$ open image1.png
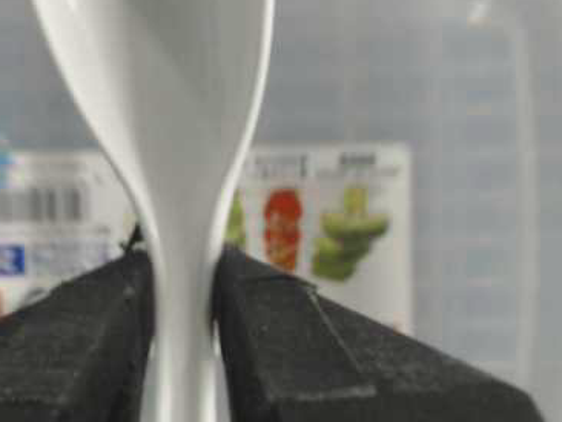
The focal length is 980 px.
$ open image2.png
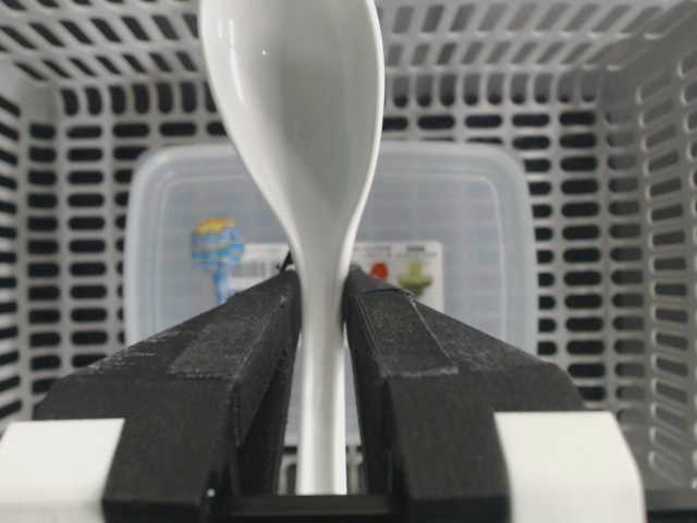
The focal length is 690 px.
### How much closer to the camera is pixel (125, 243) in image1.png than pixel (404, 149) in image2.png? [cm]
11 cm

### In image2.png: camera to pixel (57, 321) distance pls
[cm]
44 cm

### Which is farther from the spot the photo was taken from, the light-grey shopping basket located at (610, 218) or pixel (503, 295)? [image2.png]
The light-grey shopping basket located at (610, 218)

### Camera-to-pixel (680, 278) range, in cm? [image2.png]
39 cm

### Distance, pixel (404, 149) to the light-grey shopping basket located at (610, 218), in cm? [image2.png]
16 cm

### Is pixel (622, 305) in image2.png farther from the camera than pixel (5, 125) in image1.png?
Yes

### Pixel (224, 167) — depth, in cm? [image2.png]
36 cm

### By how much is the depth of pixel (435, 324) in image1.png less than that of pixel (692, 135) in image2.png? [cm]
11 cm

